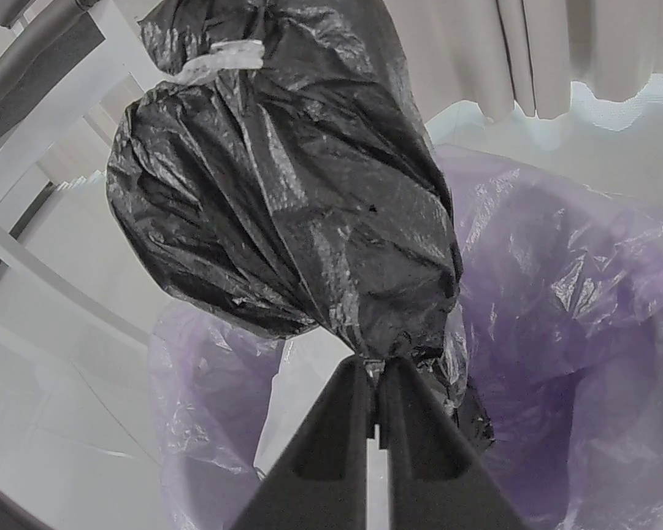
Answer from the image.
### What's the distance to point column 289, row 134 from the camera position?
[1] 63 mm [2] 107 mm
[1]

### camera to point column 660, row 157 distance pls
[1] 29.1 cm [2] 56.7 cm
[1]

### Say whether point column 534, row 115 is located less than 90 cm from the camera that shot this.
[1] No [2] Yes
[2]

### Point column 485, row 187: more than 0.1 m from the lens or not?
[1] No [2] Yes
[2]

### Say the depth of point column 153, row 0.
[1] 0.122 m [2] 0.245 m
[2]

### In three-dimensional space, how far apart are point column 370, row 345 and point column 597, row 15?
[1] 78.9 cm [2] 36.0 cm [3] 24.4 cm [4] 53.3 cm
[4]

